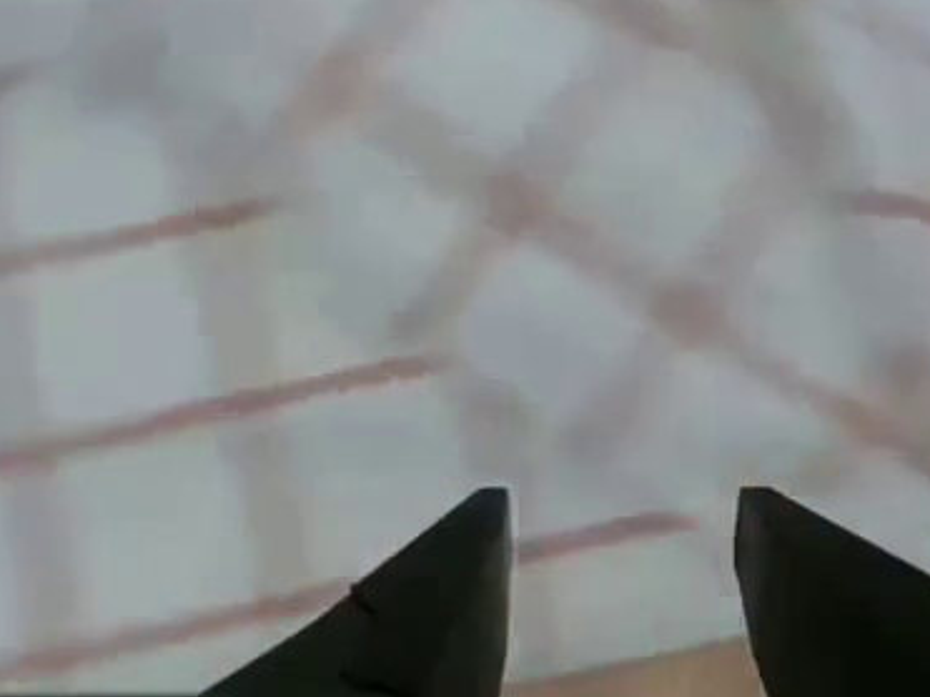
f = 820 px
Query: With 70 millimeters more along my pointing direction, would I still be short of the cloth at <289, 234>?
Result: Yep
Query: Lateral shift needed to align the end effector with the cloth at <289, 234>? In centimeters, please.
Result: left 9.0
